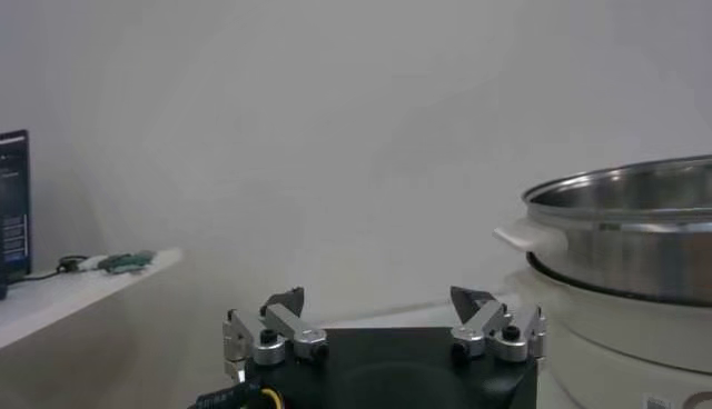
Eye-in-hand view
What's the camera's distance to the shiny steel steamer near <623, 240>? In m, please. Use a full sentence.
The shiny steel steamer near <623, 240> has a depth from the camera of 0.286m.
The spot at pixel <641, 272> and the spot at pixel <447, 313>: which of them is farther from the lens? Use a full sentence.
Between the spot at pixel <447, 313> and the spot at pixel <641, 272>, the one that lies farther from the camera is the spot at pixel <447, 313>.
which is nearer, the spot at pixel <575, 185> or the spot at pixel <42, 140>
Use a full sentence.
Of the spot at pixel <575, 185> and the spot at pixel <42, 140>, nearest the camera position is the spot at pixel <575, 185>.
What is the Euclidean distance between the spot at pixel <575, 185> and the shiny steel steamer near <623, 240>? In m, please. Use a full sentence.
From the spot at pixel <575, 185> to the shiny steel steamer near <623, 240> it is 0.199m.
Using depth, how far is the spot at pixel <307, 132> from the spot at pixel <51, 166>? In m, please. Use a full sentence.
The segment joining the spot at pixel <307, 132> and the spot at pixel <51, 166> has a length of 0.496m.
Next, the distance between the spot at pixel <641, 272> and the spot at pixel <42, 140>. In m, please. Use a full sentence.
The real-world distance between the spot at pixel <641, 272> and the spot at pixel <42, 140> is approximately 0.927m.
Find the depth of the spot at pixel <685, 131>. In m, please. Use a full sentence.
From the lens, the spot at pixel <685, 131> is about 0.629m away.
